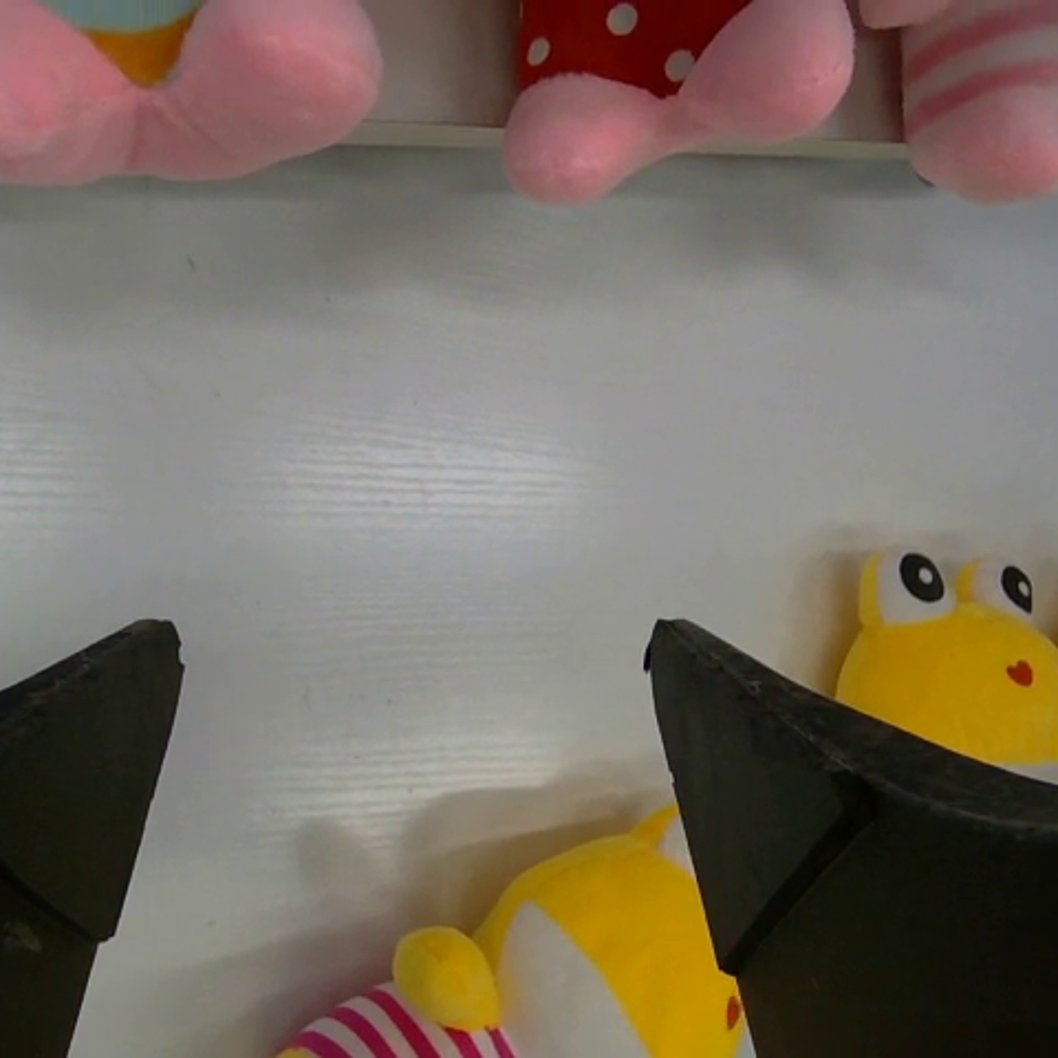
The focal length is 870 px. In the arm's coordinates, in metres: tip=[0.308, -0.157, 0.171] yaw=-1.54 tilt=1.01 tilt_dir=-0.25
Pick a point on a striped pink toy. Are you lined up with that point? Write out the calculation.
Striped pink toy: at (1026, 89)
Where the gripper would land, going straight down: (238, 616)
Gap right in the image ≈ 0.240 m
Gap up in the image ≈ 0.177 m
Image right, in the arm's axes = (cos(yaw), sin(yaw)) = (cos(-1.54), sin(-1.54)) = (0.031, -1.000)
Image up, in the arm's axes = (-sin(yaw), cos(yaw)) = (1.000, 0.031)
Move = gap right × image right + gap up × image up = 0.240 × (0.031, -1.000) + 0.177 × (1.000, 0.031) = (0.184, -0.235) m
Goal = tip + move = (0.308, -0.157) + (0.184, -0.235) = (0.492, -0.392) m
Distance to move = √(0.184² + (-0.235)²) = 0.298 m
Lined up (within 0.02 m)? 0.298 ≥ 0.02, so no
